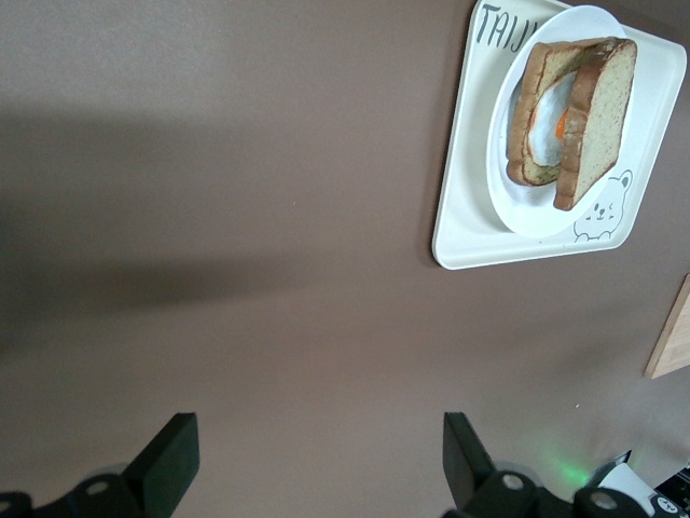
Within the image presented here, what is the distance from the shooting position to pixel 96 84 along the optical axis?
249mm

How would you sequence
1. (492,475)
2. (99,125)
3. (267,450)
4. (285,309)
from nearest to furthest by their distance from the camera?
(492,475)
(99,125)
(285,309)
(267,450)

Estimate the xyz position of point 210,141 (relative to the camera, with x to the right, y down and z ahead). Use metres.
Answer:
(-0.097, -0.086, 0.293)

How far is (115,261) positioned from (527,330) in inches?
20.47

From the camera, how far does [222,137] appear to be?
0.296m

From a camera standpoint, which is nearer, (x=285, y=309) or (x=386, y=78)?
(x=386, y=78)

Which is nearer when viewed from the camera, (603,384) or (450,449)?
(450,449)

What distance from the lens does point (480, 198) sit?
1.453ft

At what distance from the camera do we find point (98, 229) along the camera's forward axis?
277 mm

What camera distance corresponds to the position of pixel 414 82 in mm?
357

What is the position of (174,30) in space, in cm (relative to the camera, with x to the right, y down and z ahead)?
(-10.9, -14.6, 25.9)

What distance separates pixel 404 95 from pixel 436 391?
1.172 ft

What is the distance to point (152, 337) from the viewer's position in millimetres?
322

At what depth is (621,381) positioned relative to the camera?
0.833 m

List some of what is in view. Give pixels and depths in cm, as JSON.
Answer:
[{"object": "plate", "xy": [527, 212], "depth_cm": 46.2}]

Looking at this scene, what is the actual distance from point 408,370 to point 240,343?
0.213 m

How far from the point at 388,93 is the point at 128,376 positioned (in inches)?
12.17

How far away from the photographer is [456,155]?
1.326ft
